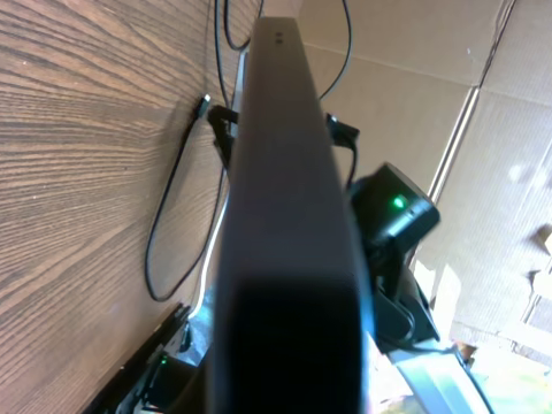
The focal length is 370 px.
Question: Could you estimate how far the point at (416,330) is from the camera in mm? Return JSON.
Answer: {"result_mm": 344}

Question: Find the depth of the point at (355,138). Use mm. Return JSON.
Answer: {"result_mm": 398}

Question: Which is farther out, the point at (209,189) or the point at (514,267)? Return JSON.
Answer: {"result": "point at (514,267)"}

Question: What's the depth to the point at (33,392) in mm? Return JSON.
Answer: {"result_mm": 266}

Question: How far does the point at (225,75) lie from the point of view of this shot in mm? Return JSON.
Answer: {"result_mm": 488}

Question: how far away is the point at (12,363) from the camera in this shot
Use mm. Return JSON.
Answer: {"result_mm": 233}

